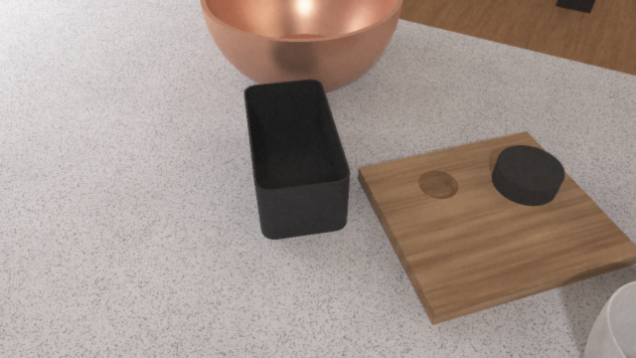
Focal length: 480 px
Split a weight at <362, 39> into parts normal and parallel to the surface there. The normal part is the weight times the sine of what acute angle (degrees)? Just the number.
3
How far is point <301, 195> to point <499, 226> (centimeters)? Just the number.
13.3
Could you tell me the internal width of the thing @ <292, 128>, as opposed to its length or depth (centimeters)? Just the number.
5.7
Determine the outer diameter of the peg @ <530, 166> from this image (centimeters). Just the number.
4.5
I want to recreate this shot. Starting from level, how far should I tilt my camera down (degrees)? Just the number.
45
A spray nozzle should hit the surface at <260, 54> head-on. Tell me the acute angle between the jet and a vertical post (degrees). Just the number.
82
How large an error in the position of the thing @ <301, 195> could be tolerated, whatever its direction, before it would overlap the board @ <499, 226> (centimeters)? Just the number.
1.6
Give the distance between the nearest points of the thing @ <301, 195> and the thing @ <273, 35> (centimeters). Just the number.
1.0
